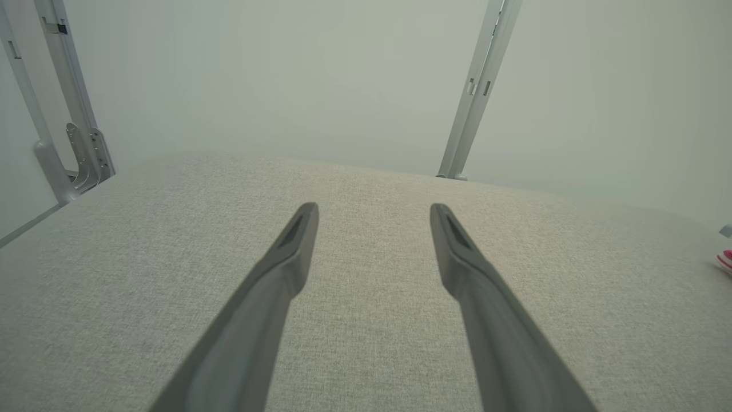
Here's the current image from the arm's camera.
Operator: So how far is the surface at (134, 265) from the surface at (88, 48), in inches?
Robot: 27.4 inches
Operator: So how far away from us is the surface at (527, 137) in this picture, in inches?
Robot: 28.2 inches
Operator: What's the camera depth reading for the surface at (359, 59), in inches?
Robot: 24.6 inches
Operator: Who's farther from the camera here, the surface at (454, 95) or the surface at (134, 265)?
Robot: the surface at (454, 95)
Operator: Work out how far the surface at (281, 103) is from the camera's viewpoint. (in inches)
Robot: 26.4 inches
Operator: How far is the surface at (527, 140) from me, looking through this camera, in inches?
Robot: 28.4 inches
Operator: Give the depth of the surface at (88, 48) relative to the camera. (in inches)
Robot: 23.1 inches
